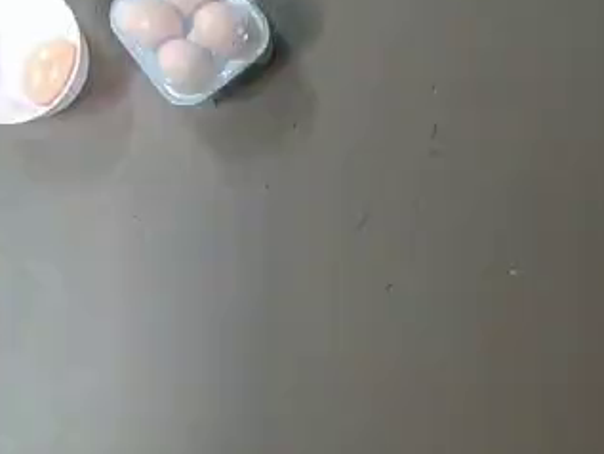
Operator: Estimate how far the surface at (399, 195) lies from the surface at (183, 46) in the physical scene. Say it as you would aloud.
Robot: Twenty-one centimetres.
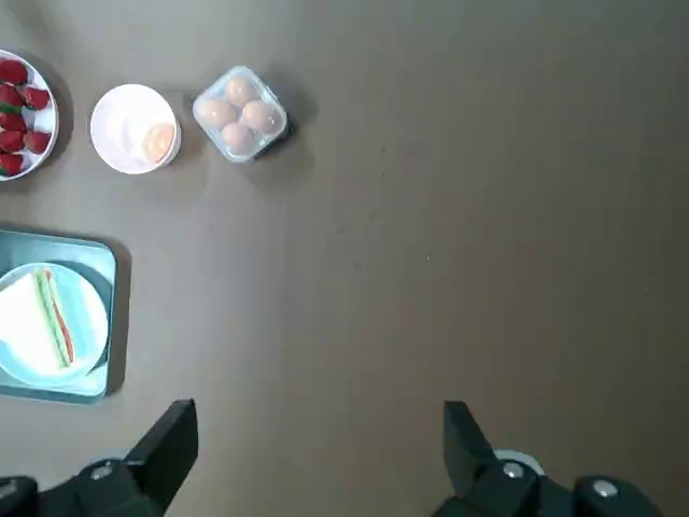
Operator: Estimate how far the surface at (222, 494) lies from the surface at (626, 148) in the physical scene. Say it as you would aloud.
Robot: Seventy-nine centimetres.
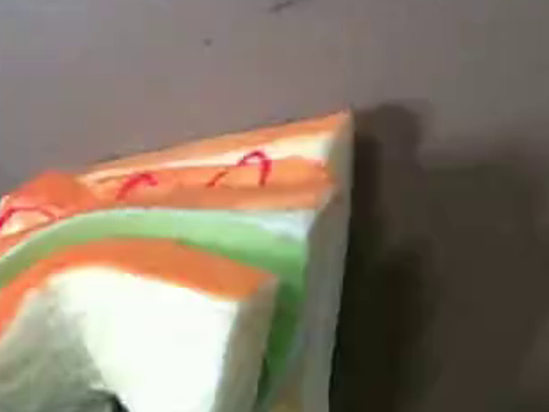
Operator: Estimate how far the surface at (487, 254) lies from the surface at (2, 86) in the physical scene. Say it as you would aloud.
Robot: Thirteen centimetres.
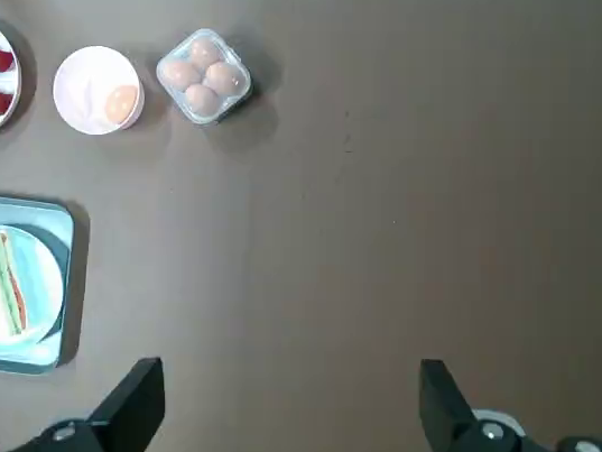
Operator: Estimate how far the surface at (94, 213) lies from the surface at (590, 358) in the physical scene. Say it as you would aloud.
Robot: Seventy-four centimetres.
